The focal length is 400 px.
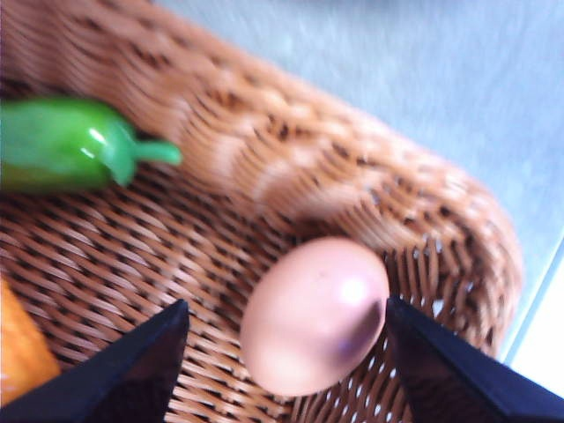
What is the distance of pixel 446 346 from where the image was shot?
9.2 cm

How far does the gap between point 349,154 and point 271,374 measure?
0.246ft

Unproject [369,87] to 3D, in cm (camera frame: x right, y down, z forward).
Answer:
(3.4, -5.5, 17.7)

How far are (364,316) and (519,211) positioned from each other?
0.105 meters

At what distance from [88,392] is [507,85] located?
0.198m

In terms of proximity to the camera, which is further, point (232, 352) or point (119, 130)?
point (232, 352)

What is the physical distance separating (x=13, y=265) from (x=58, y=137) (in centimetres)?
6.3

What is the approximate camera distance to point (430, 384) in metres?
0.095

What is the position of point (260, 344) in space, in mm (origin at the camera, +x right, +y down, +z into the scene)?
(-11, 44, 131)

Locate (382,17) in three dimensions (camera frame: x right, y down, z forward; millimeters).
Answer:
(40, -86, 179)

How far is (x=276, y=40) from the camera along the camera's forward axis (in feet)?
0.568

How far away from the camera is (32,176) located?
0.411 ft

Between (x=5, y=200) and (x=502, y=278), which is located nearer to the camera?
(x=502, y=278)

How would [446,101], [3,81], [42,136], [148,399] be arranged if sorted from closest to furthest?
[148,399], [42,136], [3,81], [446,101]

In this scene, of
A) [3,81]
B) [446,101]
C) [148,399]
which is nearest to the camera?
[148,399]

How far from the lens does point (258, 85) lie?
0.370 feet

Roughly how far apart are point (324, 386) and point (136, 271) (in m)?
0.085

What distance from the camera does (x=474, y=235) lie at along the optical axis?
0.121 meters

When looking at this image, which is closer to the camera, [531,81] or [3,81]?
[3,81]

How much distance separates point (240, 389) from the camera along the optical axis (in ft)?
0.544

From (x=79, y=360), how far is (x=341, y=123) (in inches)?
5.19

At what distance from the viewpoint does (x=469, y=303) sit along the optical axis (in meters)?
0.125

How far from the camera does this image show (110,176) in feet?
0.430
